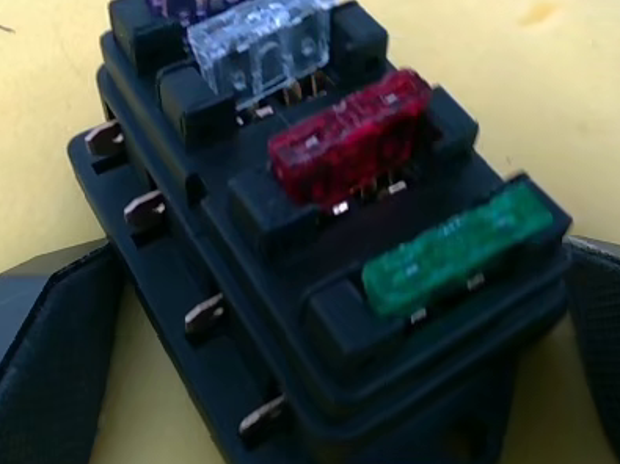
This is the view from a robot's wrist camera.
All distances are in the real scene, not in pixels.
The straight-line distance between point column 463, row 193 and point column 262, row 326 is 3.2 cm.
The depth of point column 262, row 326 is 7.5 cm.
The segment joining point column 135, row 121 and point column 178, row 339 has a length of 3.3 cm.
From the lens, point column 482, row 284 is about 7.6 cm away.
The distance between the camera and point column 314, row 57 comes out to 9.1 cm.
